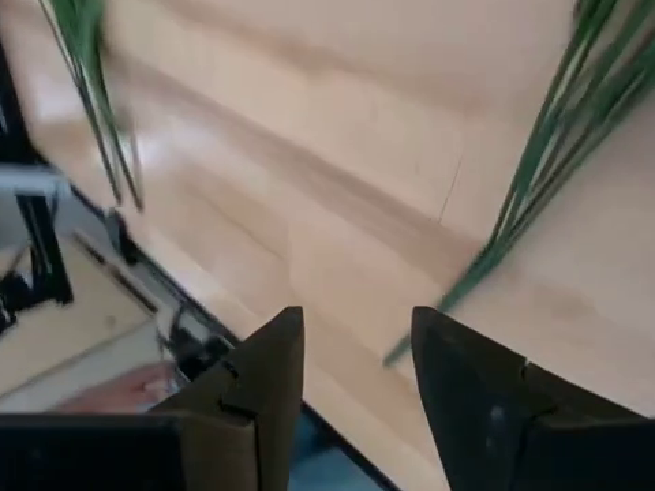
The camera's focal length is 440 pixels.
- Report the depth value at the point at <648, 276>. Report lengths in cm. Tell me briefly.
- The range from the camera to the point at <648, 276> is 14.1 centimeters.
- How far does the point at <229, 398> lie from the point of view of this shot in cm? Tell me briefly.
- Seen from the camera, the point at <229, 398> lies at a depth of 6.1 centimeters.
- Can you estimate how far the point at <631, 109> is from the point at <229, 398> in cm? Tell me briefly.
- The straight-line distance between the point at <229, 398> and the point at <631, 109> is 13.4 centimeters.
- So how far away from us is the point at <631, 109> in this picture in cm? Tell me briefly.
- Seen from the camera, the point at <631, 109> lies at a depth of 12.7 centimeters.
